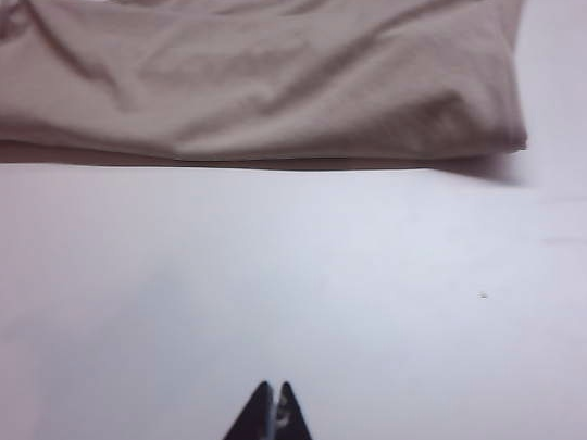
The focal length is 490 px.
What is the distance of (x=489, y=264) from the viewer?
0.974ft

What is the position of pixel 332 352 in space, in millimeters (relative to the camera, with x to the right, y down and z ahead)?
(23, 78, 293)

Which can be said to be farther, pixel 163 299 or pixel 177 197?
pixel 177 197

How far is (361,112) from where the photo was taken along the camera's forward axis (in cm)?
35.2

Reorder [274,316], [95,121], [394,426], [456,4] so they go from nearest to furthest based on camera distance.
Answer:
[394,426], [274,316], [456,4], [95,121]

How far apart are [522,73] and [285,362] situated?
282mm

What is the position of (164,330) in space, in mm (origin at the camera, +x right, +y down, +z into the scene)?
(-84, 72, 330)

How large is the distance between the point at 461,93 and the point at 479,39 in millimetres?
49

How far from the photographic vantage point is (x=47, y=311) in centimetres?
36.4

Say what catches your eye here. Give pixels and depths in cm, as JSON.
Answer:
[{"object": "T-shirt", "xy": [259, 64], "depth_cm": 42.6}]

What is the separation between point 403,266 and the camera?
311 mm

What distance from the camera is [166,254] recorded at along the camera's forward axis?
365mm

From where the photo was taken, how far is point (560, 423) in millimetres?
243

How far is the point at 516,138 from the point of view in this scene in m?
0.308

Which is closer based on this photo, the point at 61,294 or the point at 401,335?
the point at 401,335

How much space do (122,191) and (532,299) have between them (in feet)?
1.033

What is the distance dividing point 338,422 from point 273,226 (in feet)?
0.457

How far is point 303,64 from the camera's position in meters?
0.395
